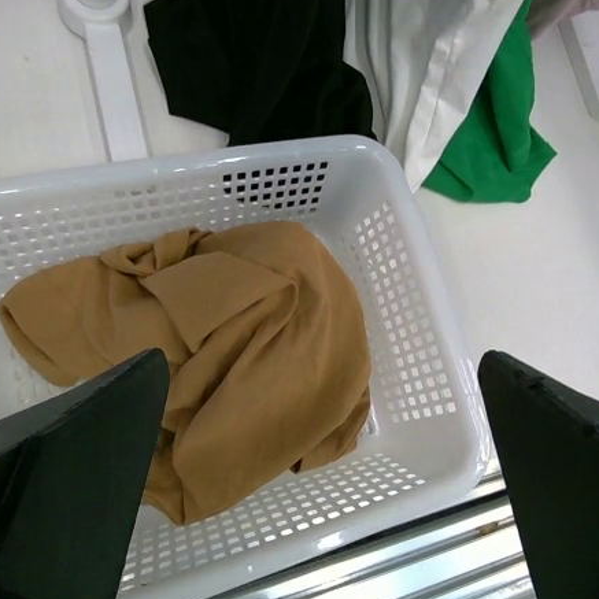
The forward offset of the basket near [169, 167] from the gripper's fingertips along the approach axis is 20.6 cm.
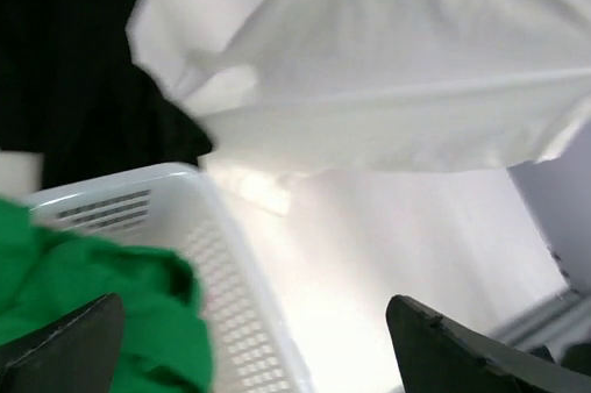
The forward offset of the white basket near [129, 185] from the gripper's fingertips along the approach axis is 17.7 cm.
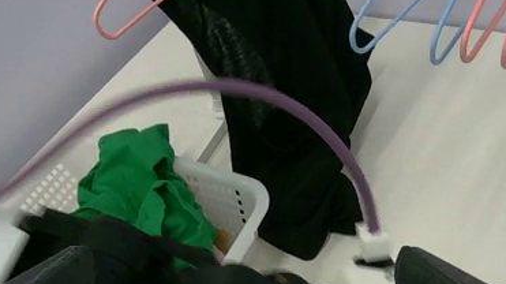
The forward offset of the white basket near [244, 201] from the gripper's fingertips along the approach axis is 29.1 cm.
